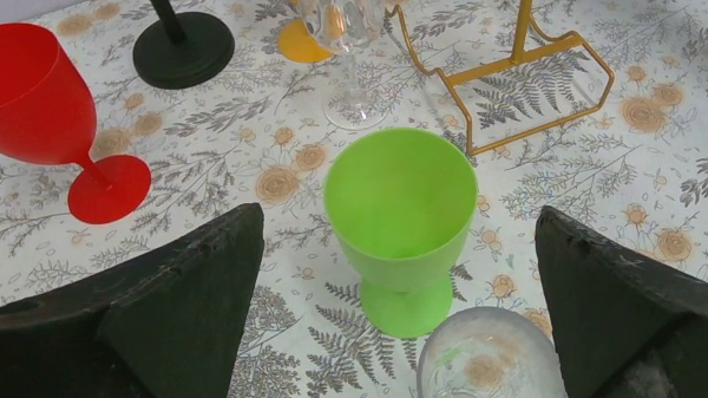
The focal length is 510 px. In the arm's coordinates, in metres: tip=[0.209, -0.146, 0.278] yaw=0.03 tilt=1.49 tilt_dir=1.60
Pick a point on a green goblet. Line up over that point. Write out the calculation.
Green goblet: pixel (401, 178)
Spot straight below the gripper: (406, 392)
Error right in the image ≈ -0.001 m
Error up in the image ≈ 0.104 m
Image right, in the arm's axes = (cos(yaw), sin(yaw)) = (cos(0.03), sin(0.03)) = (1.000, 0.030)
Image up, in the arm's axes = (-sin(yaw), cos(yaw)) = (-0.030, 1.000)
Move = error right · image right + error up · image up = -0.001 · (1.000, 0.030) + 0.104 · (-0.030, 1.000) = (-0.004, 0.104) m
Goal = tip + move = (0.209, -0.146) + (-0.004, 0.104) = (0.205, -0.042) m
Length of the move = √((-0.004)² + 0.104²) = 0.104 m
Lined up already (within 0.02 m)? 0.104 ≥ 0.02, so no
